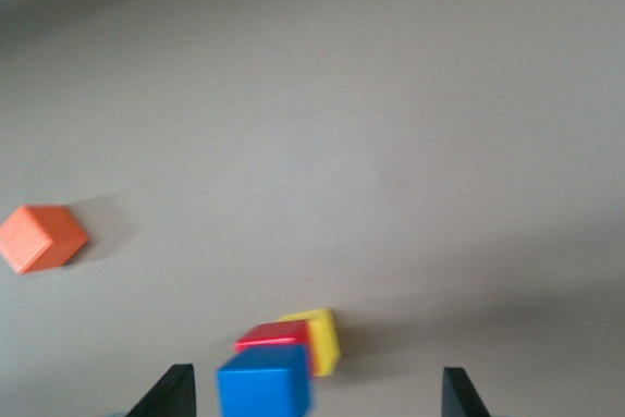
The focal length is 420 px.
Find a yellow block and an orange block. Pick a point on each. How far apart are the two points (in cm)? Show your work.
Yellow block: at (321, 339), depth: about 36.8 cm
Orange block: at (40, 237), depth: about 40.0 cm
Offset in the image plane: about 28.5 cm
Depth offset = 40.0 - 36.8 = 3.2 cm
Distance = sqrt(offset in the image plane^2 + depth offset^2) = sqrt(28.5^2 + 3.2^2) = 28.7 cm
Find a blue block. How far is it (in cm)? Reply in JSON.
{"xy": [261, 392], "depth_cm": 26.5}
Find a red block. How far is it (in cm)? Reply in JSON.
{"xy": [274, 339], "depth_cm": 31.6}
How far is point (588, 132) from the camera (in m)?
0.365
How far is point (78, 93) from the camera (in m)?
0.439
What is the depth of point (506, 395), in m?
0.388
